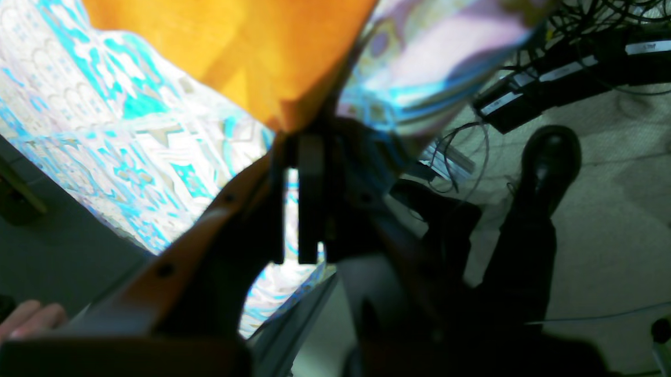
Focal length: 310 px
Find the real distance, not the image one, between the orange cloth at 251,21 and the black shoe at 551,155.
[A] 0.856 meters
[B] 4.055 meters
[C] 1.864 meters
[A]
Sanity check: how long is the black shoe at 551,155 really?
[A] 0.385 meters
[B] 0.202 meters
[B]
